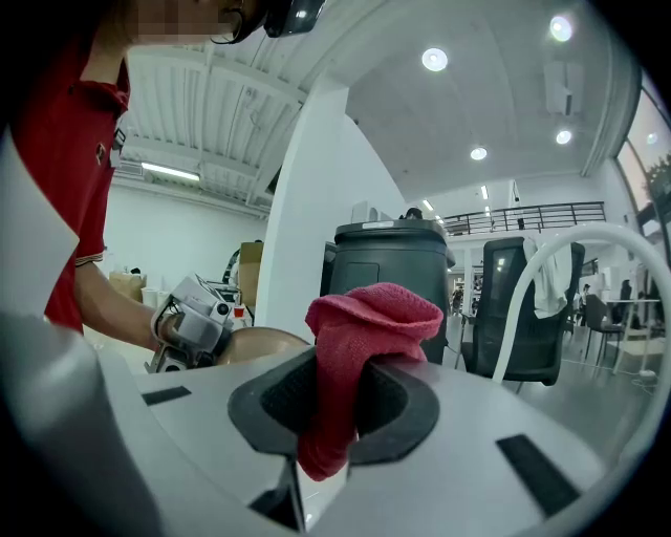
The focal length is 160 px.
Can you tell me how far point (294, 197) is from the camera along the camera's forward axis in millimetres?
675

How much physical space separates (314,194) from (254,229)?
12.251 feet

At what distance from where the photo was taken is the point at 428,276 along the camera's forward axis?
1.854 ft

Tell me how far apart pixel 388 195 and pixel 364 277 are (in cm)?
264.5

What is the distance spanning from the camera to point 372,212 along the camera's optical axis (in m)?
2.068

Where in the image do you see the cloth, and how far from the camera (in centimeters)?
(363, 323), 8.8 centimeters

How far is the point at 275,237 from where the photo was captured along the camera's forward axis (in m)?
0.631

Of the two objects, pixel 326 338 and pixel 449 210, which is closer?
pixel 326 338

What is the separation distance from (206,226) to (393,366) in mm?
4497

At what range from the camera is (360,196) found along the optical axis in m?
2.184

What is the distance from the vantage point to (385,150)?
377.3cm

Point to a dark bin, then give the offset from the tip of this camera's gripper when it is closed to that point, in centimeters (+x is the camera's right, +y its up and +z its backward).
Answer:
(392, 262), offset (22.9, 7.1, -52.0)

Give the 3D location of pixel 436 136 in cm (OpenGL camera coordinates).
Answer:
(245.6, 325.6, -290.2)

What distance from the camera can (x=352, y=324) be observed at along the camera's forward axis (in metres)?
0.089

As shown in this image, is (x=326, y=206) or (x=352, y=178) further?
(x=352, y=178)

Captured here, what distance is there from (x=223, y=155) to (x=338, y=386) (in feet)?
11.735

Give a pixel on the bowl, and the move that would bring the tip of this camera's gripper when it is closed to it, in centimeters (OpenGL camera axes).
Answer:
(257, 344), offset (-5.7, -0.9, -0.5)

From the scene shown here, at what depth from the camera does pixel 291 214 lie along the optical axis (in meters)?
0.670

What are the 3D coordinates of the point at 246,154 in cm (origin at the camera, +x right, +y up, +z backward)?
(-158.3, 195.5, -218.6)

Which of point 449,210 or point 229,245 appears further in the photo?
point 449,210
